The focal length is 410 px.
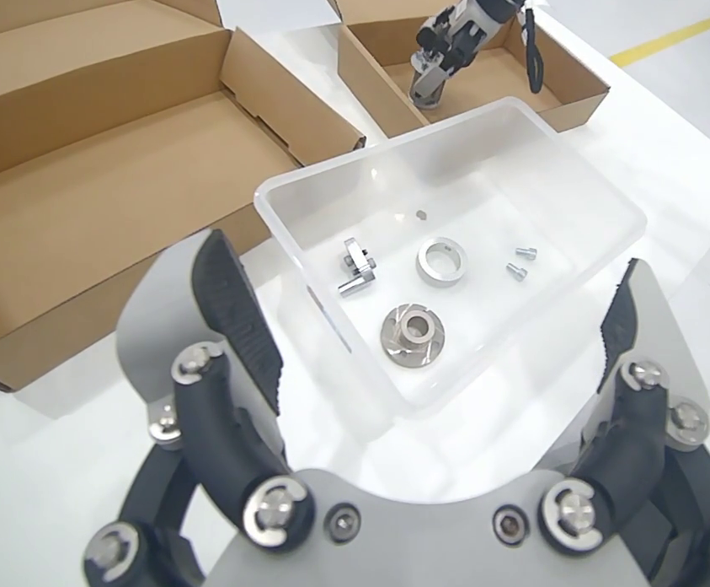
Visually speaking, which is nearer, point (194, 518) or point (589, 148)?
point (194, 518)

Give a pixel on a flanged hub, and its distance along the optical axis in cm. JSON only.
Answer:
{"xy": [409, 331], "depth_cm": 36.3}

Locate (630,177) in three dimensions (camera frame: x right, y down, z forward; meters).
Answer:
(0.389, -0.161, 0.507)

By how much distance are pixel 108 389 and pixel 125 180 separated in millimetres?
201

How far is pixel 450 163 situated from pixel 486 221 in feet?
0.25

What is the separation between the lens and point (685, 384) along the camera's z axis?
80mm

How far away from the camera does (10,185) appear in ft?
1.28

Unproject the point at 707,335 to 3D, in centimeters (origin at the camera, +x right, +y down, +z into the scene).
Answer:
(104.9, 13.8, 107.1)

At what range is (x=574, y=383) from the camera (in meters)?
0.36

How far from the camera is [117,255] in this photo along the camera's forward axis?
0.37 metres

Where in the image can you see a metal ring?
[438,260]

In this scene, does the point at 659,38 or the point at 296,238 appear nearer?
the point at 296,238

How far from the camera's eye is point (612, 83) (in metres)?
0.61

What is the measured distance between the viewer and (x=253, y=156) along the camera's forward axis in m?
0.44

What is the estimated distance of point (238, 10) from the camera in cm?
133.0

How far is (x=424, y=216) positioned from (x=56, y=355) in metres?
0.34

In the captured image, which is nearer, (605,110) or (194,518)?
(194,518)

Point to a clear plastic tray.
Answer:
[280,217]

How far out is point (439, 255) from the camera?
16.18 inches

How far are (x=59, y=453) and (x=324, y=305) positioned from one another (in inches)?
8.25
